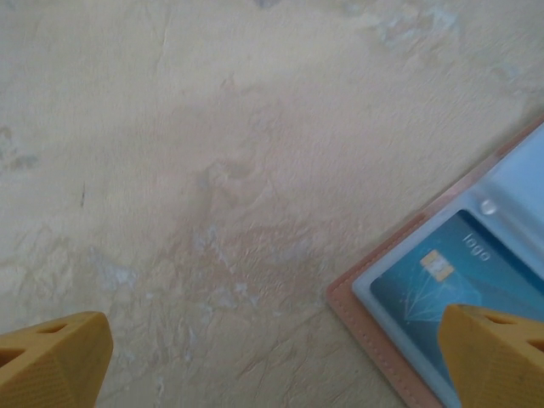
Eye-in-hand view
Input: Would nudging the camera rightward bring the card holder at pixel [490, 210] closer to the middle of the view? Return JSON.
Output: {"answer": "yes"}
Input: Gust hitting the blue credit card at pixel [460, 265] on its centre-facing side: would it move right or left in the photo? Return JSON.
Output: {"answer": "right"}
